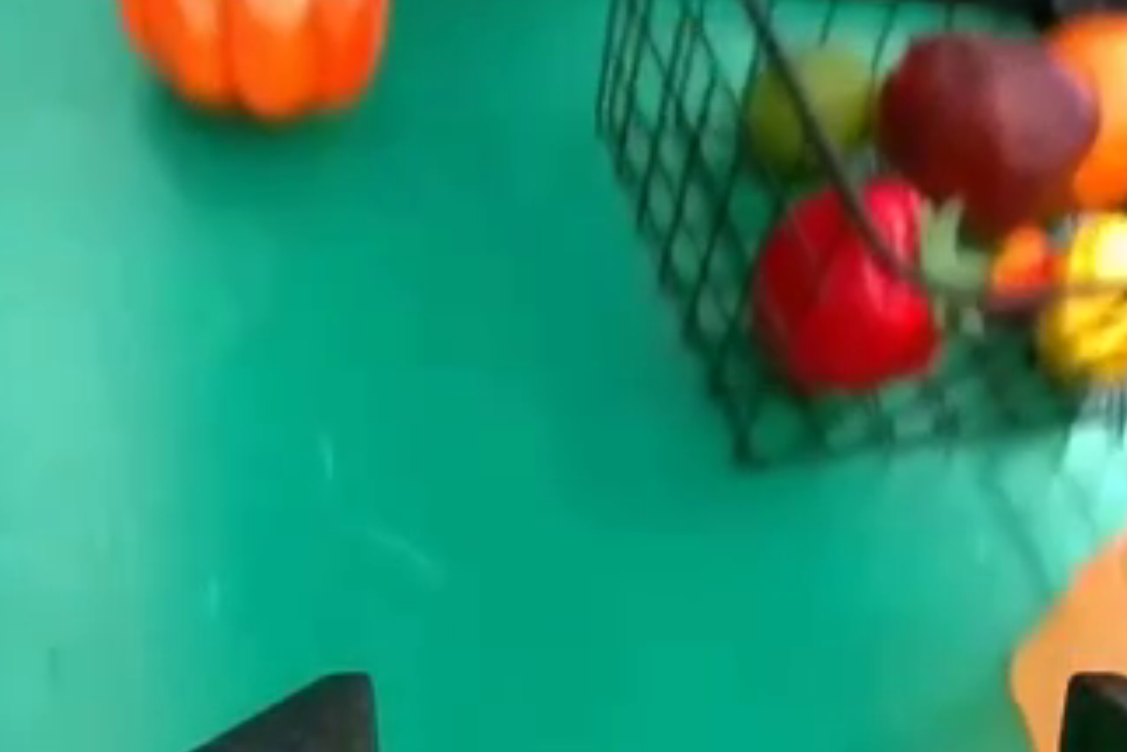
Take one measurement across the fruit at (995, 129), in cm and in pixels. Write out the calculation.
True size ≈ 7.2 cm
Endpoints: (903, 56), (1064, 185)
Size in pixels = √((1064 - 903)² + (185 - 56)²) = 206 px
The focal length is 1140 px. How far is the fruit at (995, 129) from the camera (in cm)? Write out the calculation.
Distance from the camera = focal length · true size / size in pixels = 1140 · 7.2 / 206 = 39.8 cm
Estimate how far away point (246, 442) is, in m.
0.321
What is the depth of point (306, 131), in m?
0.385
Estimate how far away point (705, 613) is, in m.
0.339
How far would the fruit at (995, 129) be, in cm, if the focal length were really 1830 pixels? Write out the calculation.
Distance from the camera = focal length · true size / size in pixels = 1830 · 7.2 / 206 = 64.0 cm
